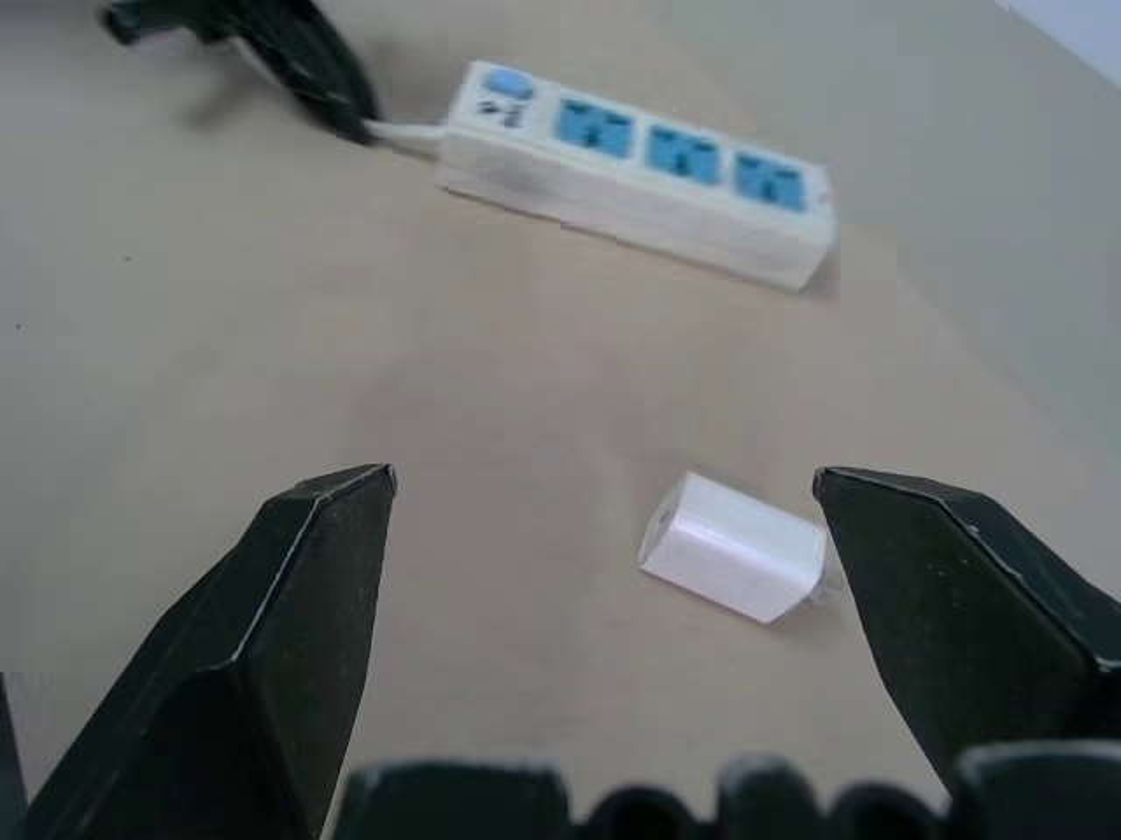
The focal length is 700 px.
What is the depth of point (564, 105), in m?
0.316
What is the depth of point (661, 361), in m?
0.287
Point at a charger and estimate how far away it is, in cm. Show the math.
Position in the image: (736, 545)
Endpoints: (713, 601), (757, 500)
Apparent span = sqrt((757 - 713)^2 + (601 - 500)^2) = 110 px
Actual span: about 3.5 cm
Depth = focal length * actual span / apparent span = 700 * 3.5 / 110 = 22.3 cm
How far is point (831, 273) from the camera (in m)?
0.350
